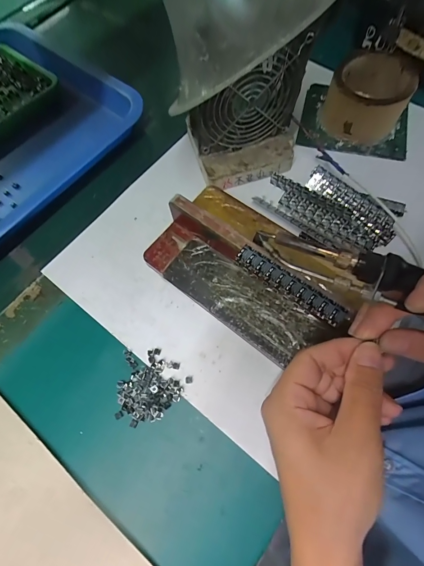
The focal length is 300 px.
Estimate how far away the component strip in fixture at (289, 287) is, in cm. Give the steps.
Edge pixels: (240, 249), (343, 322)
Physical span ~ 11.3 cm
Apparent span = sqrt((343 - 240)**2 + (322 - 249)**2) = 126 px
Depth = focal length * physical span / apparent span = 300 * 11.3 / 126 = 26.9 cm
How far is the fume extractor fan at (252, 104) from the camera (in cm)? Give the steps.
Edge pixels: (186, 121), (321, 23)
Physical span ~ 18.2 cm
Apparent span = sqrt((321 - 186)**2 + (121 - 23)**2) = 167 px
Depth = focal length * physical span / apparent span = 300 * 18.2 / 167 = 32.7 cm
